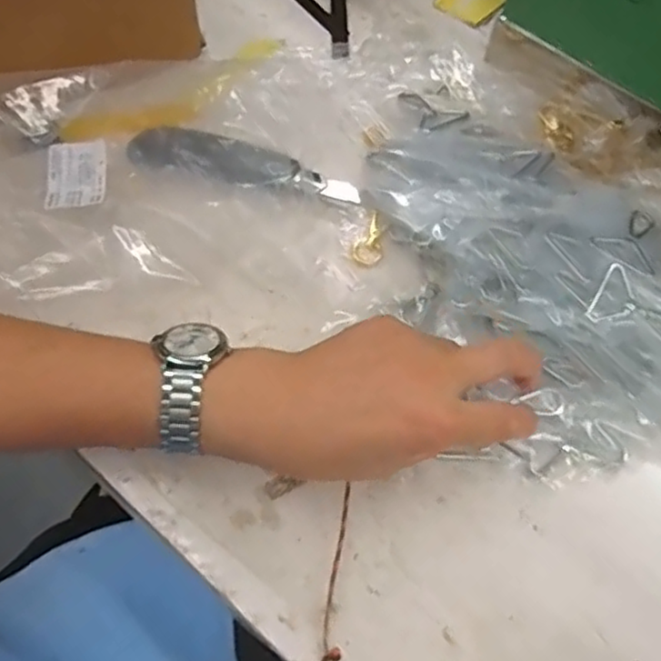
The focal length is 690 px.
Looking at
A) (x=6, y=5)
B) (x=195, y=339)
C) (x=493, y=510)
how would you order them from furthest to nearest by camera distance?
1. (x=6, y=5)
2. (x=493, y=510)
3. (x=195, y=339)

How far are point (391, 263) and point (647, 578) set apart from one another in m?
0.263

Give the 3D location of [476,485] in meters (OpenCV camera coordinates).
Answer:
(0.094, 0.098, 0.444)

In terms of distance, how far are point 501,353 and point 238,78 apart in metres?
0.259

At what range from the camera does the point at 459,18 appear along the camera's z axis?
642 mm

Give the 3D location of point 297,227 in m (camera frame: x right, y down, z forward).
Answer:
(-0.024, -0.078, 0.523)

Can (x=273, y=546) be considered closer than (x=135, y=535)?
Yes

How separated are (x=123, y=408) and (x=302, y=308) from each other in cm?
14.9

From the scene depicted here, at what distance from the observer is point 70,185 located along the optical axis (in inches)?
18.47

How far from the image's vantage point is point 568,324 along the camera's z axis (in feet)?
1.432

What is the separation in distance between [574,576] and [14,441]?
32.8 cm

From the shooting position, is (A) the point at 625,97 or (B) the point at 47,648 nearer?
(B) the point at 47,648

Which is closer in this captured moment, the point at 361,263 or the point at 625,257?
the point at 625,257

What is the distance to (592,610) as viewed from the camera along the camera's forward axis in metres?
0.410

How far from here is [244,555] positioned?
0.417m

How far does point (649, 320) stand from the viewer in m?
0.431

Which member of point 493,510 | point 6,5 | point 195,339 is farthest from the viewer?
point 6,5

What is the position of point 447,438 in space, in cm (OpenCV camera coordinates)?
(6.1, 5.6, 36.2)

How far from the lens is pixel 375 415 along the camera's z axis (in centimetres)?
36.0

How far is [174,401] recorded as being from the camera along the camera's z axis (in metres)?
0.377

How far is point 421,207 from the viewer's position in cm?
49.0

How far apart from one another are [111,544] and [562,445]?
0.304m

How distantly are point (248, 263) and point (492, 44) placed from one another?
12.83 inches
